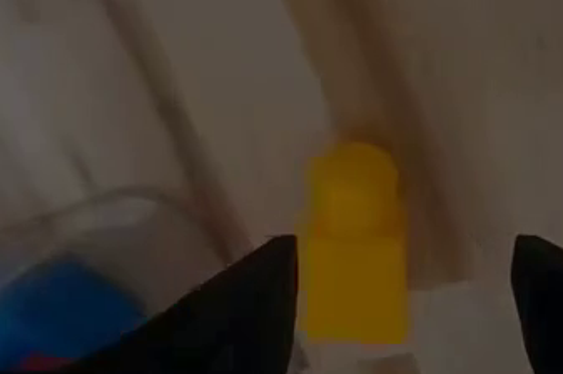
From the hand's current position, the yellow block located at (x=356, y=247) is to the left.
